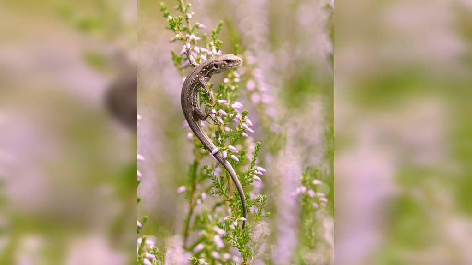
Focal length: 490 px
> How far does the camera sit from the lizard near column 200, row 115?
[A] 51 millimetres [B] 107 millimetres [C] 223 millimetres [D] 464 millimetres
[C]
